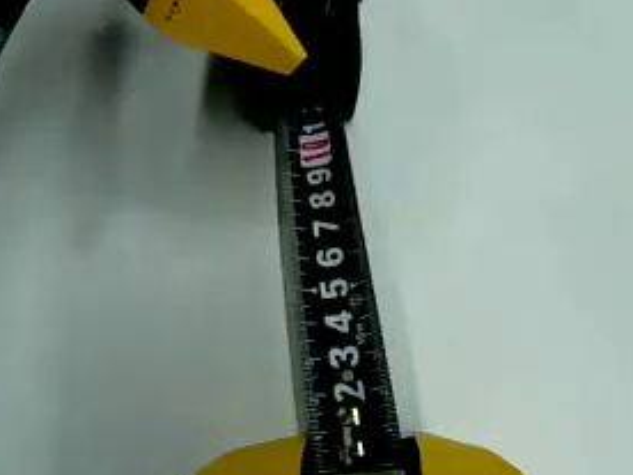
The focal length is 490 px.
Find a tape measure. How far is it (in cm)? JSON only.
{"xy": [342, 375], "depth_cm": 11.4}
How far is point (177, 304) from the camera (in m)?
0.153
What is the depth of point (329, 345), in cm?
11.8
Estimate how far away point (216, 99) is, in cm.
19.8
